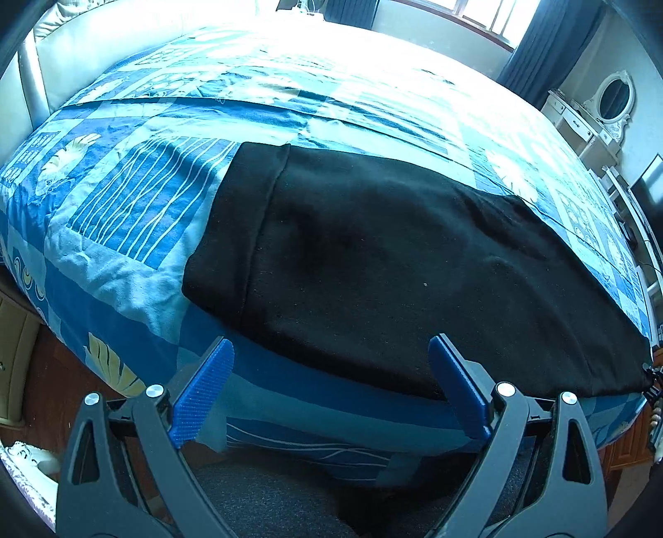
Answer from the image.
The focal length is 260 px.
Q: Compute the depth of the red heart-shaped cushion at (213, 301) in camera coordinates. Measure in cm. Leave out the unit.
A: not found
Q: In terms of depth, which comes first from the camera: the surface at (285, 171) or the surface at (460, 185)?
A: surface at (285, 171)
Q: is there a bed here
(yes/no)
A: yes
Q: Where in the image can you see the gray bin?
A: not found
